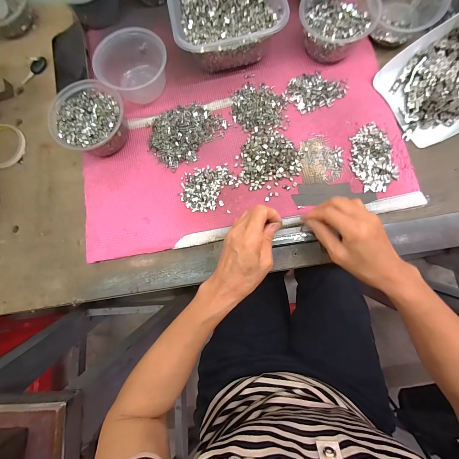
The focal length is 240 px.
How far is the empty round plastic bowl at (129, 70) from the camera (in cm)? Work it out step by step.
Endpoints: (134, 26), (134, 103)
Real size: about 12.7 cm
Size in pixels = 103 - 26 = 77 px
Depth = focal length * real size / size in pixels = 240 * 12.7 / 77 = 39.6 cm
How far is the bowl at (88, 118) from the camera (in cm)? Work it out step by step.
Endpoints: (48, 122), (127, 122)
Real size: about 13.0 cm
Size in pixels = 127 - 48 = 79 px
Depth = focal length * real size / size in pixels = 240 * 13.0 / 79 = 39.5 cm
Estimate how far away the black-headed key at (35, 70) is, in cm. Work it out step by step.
Endpoints: (35, 57), (24, 85)
Real size: about 5.8 cm
Size in pixels = sqrt((35 - 24)^2 + (85 - 57)^2) = 30 px
Depth = focal length * real size / size in pixels = 240 * 5.8 / 30 = 46.4 cm
